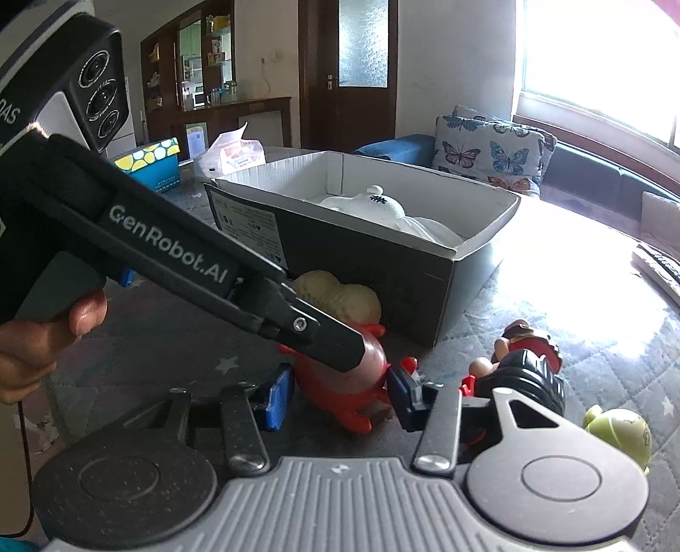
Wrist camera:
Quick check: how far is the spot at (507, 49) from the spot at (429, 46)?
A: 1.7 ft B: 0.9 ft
A
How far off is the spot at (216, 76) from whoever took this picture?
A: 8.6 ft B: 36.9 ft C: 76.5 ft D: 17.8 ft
A
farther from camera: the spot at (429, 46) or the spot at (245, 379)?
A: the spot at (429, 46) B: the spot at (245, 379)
A
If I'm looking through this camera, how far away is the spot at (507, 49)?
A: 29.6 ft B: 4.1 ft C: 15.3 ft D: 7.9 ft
B
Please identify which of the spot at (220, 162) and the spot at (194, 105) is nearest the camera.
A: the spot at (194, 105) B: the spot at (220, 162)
B
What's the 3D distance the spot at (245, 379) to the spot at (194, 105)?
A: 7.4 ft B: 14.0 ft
B
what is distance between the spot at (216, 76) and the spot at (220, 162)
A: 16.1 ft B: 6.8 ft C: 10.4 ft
C
